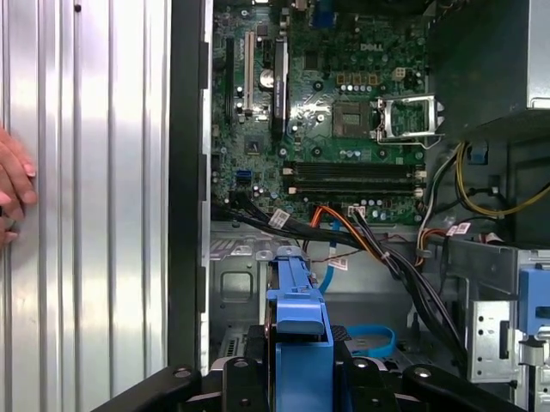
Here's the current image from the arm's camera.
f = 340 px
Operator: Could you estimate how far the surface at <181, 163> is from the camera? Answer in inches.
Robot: I'd estimate 8.9 inches.
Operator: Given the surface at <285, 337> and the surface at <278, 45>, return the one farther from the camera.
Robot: Looks like the surface at <278, 45>.
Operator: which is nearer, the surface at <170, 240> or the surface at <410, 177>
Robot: The surface at <170, 240> is closer.
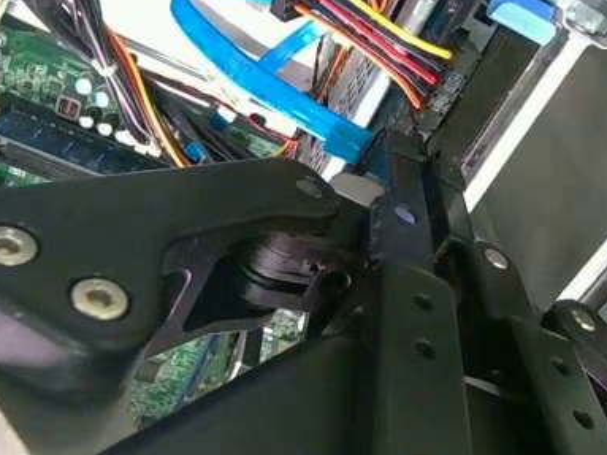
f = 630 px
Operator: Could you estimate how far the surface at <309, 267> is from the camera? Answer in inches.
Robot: I'd estimate 4.5 inches.
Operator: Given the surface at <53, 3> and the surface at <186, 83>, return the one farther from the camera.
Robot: Looks like the surface at <186, 83>.
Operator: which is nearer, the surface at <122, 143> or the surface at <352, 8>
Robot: The surface at <352, 8> is closer.
